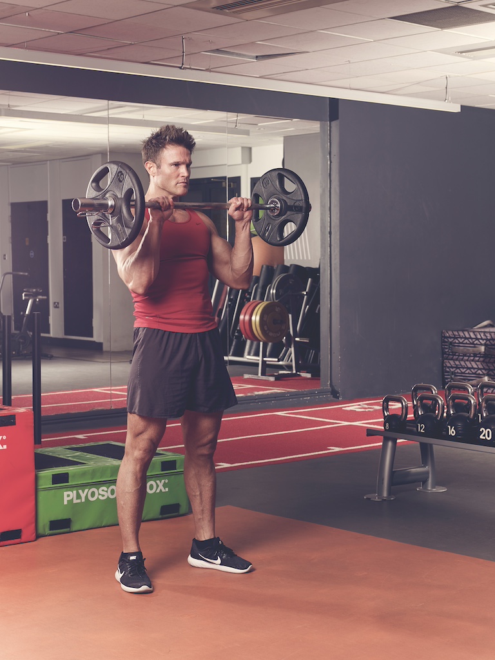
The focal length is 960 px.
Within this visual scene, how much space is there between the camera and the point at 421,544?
3855 millimetres

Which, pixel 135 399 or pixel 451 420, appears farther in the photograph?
pixel 451 420

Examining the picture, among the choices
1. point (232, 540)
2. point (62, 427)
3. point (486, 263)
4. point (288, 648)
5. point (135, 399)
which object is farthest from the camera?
point (486, 263)

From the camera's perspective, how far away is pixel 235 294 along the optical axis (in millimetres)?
9547

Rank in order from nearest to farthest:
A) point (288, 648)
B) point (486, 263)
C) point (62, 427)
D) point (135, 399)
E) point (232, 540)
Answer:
point (288, 648), point (135, 399), point (232, 540), point (62, 427), point (486, 263)

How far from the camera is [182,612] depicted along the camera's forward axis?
121 inches

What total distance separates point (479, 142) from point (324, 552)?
6.33 metres

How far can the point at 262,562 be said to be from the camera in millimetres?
3607

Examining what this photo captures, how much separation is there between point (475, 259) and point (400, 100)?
185cm

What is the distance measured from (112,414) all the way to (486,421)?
3.53 m

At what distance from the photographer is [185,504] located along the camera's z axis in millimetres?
4309

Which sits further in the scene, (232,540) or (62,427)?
(62,427)

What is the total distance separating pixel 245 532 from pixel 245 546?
221 mm

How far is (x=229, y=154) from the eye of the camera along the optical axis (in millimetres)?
7793

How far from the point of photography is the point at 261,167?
7.86 meters

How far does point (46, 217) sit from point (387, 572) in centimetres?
445

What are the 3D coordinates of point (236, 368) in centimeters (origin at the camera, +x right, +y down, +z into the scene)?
(-11, 39, 962)

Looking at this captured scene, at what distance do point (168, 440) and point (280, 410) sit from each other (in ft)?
5.50

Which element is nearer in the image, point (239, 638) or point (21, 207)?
point (239, 638)

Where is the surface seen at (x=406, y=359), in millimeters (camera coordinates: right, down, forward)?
(1431, 270, 8609)

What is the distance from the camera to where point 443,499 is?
4.64m

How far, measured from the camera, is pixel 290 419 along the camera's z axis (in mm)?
7223

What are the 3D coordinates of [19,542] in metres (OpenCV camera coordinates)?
(-0.93, 0.86, 3.88)
